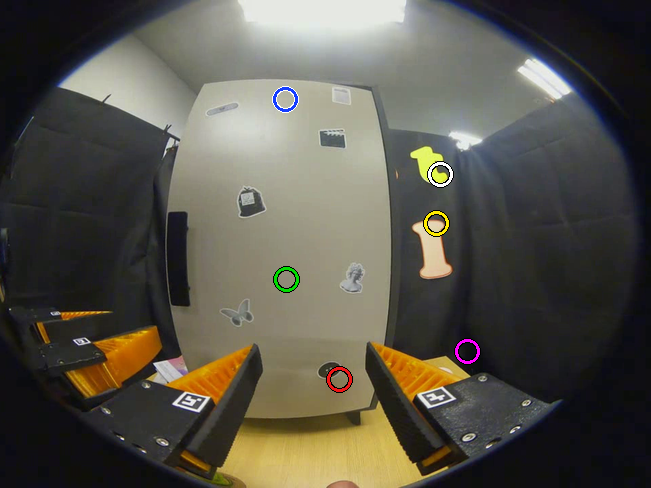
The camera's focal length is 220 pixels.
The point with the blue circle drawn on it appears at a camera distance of 0.313 meters.
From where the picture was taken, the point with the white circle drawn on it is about 1.044 meters away.
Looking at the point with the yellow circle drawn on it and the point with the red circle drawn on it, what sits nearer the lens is the point with the red circle drawn on it.
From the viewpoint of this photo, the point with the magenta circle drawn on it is 0.777 meters away.
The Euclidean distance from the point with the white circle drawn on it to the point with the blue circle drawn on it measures 1.036 meters.
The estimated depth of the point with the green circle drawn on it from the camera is 0.309 meters.
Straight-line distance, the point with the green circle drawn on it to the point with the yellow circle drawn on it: 0.911 meters.
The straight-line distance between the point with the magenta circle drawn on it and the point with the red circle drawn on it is 0.883 meters.
